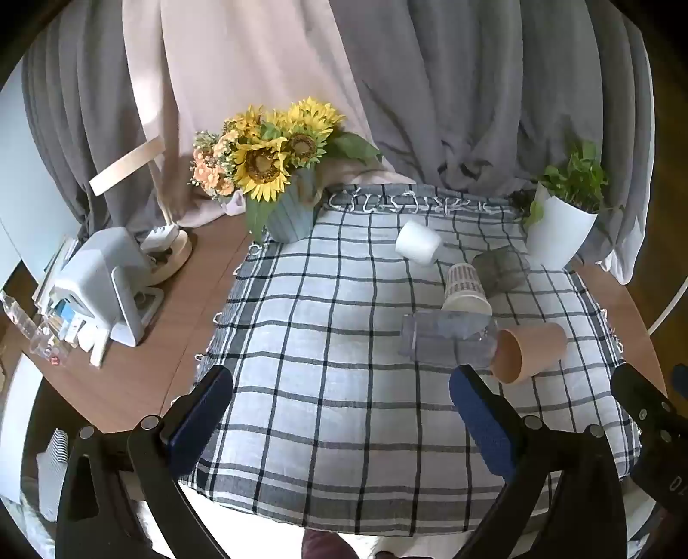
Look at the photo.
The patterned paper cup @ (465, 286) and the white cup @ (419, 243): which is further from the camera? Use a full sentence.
Looking at the patterned paper cup @ (465, 286) and the white cup @ (419, 243), the one further back is the white cup.
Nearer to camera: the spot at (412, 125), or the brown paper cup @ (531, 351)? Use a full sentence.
Of the spot at (412, 125) and the brown paper cup @ (531, 351), the lower depth value goes to the brown paper cup @ (531, 351).
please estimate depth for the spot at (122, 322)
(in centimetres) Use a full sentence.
From where the picture was taken, the spot at (122, 322) is about 39.2 cm away.
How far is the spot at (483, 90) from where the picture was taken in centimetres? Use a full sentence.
The depth at the spot at (483, 90) is 33.7 cm.
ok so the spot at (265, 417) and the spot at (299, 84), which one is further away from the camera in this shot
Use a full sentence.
Between the spot at (265, 417) and the spot at (299, 84), the object deeper in the scene is the spot at (299, 84).
